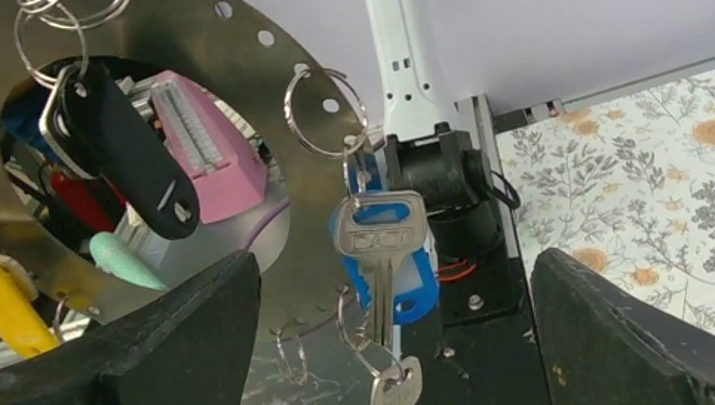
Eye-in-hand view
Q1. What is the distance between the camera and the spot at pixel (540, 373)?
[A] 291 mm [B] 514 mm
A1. [B]

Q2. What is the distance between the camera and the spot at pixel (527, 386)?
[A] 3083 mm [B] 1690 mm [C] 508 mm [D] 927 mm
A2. [C]

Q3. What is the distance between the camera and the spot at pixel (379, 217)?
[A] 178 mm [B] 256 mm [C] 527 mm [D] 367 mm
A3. [A]

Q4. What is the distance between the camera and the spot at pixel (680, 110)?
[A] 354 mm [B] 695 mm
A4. [B]

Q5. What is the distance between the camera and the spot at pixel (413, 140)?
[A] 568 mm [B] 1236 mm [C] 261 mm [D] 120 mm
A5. [A]

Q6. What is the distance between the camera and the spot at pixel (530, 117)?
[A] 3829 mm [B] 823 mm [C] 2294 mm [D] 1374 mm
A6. [B]

